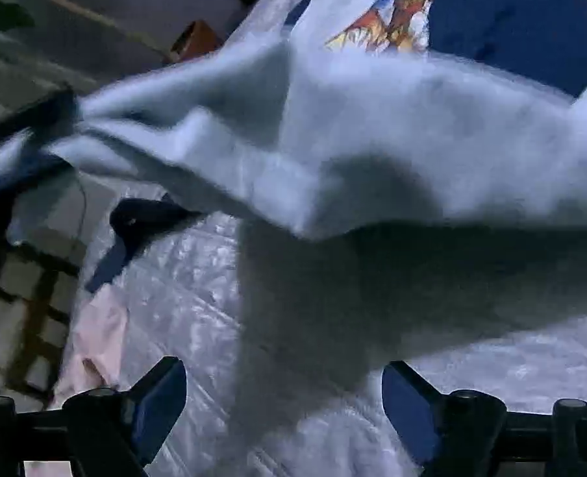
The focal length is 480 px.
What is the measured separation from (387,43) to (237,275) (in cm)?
18.6

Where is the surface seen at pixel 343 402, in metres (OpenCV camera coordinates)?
(0.023, 0.074, 0.212)

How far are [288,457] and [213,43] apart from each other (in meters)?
1.094

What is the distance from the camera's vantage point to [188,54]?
108.6 cm

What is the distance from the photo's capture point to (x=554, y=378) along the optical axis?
0.453 feet

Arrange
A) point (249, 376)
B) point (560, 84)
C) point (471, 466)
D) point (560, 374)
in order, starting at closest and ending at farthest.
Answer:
point (471, 466)
point (560, 374)
point (560, 84)
point (249, 376)

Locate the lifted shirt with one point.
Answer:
[417, 136]

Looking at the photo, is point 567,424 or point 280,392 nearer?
point 567,424

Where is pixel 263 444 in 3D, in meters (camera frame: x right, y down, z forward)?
(-0.015, 0.109, 0.245)

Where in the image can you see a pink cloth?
[99, 337]

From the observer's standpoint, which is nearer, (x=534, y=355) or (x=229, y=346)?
(x=534, y=355)

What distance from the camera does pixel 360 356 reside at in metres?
0.216

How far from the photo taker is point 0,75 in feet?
3.705

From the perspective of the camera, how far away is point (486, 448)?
0.234 feet

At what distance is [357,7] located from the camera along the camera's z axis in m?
0.347

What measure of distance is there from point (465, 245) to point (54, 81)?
131.1 centimetres

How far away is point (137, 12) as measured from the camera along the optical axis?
1.376 meters

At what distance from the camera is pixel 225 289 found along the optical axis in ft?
1.142

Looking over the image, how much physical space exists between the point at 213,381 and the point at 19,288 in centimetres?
170.3
